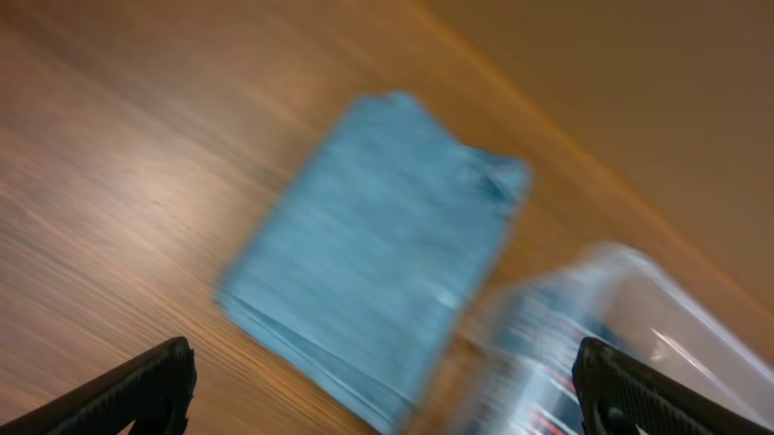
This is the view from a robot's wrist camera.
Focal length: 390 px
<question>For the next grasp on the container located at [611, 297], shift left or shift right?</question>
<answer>right</answer>
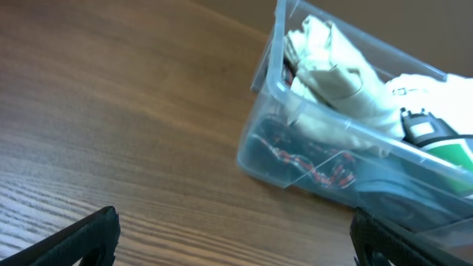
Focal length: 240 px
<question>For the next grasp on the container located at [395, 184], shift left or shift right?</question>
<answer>right</answer>
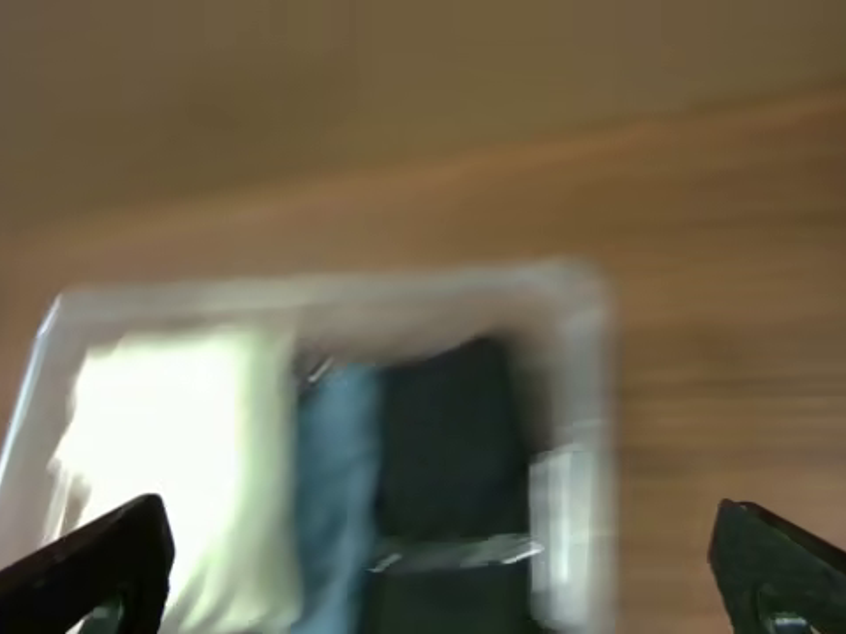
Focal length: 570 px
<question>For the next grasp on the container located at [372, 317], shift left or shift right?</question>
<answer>left</answer>
